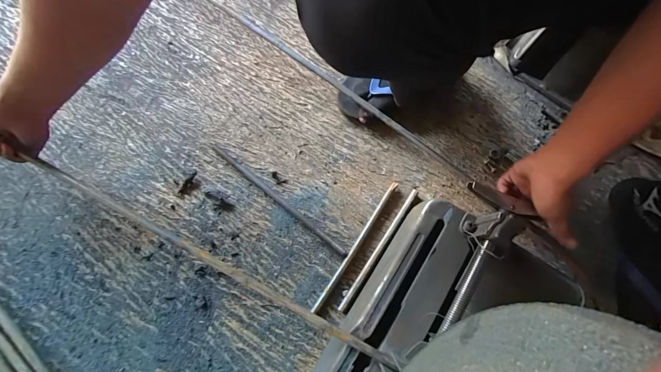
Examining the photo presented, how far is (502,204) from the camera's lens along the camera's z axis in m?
0.400

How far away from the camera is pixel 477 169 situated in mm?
526

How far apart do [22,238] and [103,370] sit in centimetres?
25.7

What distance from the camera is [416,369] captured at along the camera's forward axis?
246 millimetres

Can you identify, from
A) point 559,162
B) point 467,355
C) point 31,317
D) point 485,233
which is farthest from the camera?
point 31,317

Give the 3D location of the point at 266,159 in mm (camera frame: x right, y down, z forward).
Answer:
(-115, -47, 518)

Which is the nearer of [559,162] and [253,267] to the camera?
[559,162]

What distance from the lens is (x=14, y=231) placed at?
47.6 cm

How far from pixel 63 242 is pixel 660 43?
777 mm

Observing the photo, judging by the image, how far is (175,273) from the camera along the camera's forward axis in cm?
46.1

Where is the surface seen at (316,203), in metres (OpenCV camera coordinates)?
(-0.025, 0.031, 0.499)

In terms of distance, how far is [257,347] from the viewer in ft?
1.435

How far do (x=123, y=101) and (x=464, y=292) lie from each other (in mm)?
652

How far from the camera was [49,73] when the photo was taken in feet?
1.071

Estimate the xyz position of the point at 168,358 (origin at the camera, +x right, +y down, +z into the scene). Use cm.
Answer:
(-24.1, 25.6, 42.9)

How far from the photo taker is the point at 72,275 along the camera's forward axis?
0.459 meters

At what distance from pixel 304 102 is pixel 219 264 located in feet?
1.096

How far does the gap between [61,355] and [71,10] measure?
18.47 inches

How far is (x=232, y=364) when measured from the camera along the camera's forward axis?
43.0 centimetres

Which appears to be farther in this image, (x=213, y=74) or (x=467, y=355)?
(x=213, y=74)

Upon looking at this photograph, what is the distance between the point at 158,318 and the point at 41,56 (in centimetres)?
36.9

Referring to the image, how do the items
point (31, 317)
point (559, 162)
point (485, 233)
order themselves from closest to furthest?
point (559, 162) → point (485, 233) → point (31, 317)
